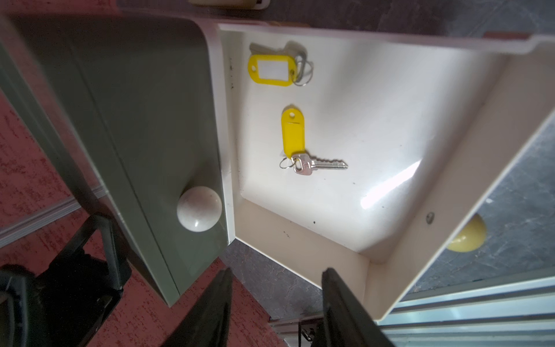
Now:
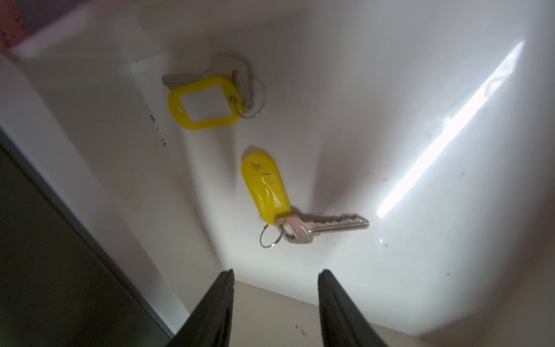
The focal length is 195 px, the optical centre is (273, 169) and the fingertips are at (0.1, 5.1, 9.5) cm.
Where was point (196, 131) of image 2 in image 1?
[260, 84]
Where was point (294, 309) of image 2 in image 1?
[284, 223]
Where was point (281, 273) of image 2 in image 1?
[283, 196]
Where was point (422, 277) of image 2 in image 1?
[368, 207]
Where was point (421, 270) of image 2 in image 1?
[369, 202]
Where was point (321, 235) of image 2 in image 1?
[317, 170]
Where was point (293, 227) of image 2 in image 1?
[303, 162]
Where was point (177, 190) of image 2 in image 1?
[230, 122]
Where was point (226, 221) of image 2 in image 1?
[257, 149]
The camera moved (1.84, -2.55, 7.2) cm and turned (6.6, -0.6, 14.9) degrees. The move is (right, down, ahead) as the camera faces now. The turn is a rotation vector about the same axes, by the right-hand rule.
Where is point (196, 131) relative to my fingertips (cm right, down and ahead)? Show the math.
Match in image 1: (260, 84)
Lens distortion: small
Corrected for the turn = (260, 84) rotated by (-6.6, 0.6, -14.9) degrees = (245, 115)
Shift in x = 245 − 196 = 49 px
Pixels from centre = 245 − 273 = -28 px
Depth = (focal length × move right − pixels from centre × move ahead) / shift = (195 × 1.84 − (-28) × 7.2) / 49 = (358.8 − (-201.6)) / 49 = 560.4 / 49 = 11.4 cm
Right of the camera = (x − centre x) × depth / focal length = (196 − 273) × 11.4 / 195 = -4.5 cm
Down from the camera = (y − centre y) × depth / focal length = (131 − 169) × 11.4 / 195 = -2.2 cm
Offset = (right, down, depth) − fingertips = (-4.5, -2.2, 11.4) − (0.1, 5.1, 9.5) = (-4.6, -7.3, 1.9) cm
If I closed now, would that point be between the fingertips? no
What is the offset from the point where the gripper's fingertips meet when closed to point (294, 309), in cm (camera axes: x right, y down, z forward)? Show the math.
Match in image 1: (284, 223)
Lens distortion: small
Corrected for the turn = (284, 223) rotated by (-6.6, 0.6, -14.9) degrees = (304, 243)
Shift in y = 243 − 309 = -66 px
Pixels from centre = 243 − 169 = 74 px
Depth = (focal length × move down − pixels from centre × move ahead) / shift = (195 × (-2.55) − 74 × 7.2) / (-66) = (-497.25 − 532.8) / (-66) = -1030.05 / (-66) = 15.6 cm
Right of the camera ≈ 1.6 cm
Down from the camera ≈ 10.4 cm
Offset = (right, down, depth) − fingertips = (1.6, 10.4, 15.6) − (0.1, 5.1, 9.5) = (1.5, 5.3, 6.1) cm
If I closed now, would that point be between the fingertips? no
